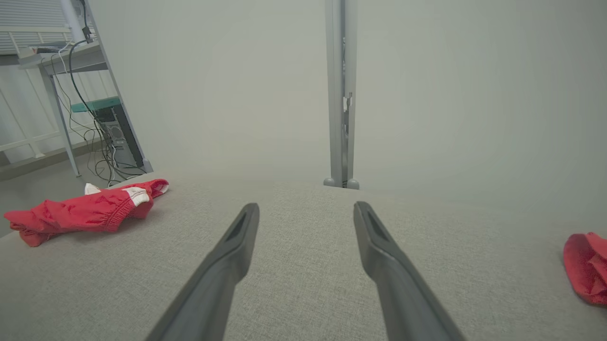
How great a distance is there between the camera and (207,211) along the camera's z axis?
0.376 meters

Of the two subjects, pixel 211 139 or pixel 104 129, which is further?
pixel 104 129

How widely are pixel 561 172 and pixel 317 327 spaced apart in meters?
0.670

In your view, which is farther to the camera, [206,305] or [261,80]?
[261,80]

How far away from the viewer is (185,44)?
766 millimetres

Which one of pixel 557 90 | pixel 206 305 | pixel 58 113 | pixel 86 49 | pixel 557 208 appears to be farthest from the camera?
pixel 58 113

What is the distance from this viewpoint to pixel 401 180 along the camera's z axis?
0.683m

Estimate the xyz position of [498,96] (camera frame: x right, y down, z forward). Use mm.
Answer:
(430, -205, 499)

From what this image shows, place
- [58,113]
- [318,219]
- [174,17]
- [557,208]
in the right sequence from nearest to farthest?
[318,219] < [557,208] < [174,17] < [58,113]

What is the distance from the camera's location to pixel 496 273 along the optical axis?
0.760ft

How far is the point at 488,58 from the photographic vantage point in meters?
0.478

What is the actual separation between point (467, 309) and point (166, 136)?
115.6 cm

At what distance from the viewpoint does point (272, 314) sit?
0.684 ft

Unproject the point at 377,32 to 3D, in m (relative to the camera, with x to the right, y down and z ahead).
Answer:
(0.178, -0.374, 0.550)

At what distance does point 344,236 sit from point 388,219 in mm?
77

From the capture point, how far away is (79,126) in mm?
1618

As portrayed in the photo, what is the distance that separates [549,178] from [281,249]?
652 millimetres

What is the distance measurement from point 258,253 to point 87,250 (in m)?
0.247

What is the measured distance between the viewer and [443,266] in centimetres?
24.4

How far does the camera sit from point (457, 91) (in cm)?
53.0

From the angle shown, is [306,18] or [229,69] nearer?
[306,18]

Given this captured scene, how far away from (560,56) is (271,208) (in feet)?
2.067

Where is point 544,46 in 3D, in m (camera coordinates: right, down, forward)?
(0.475, -0.282, 0.430)
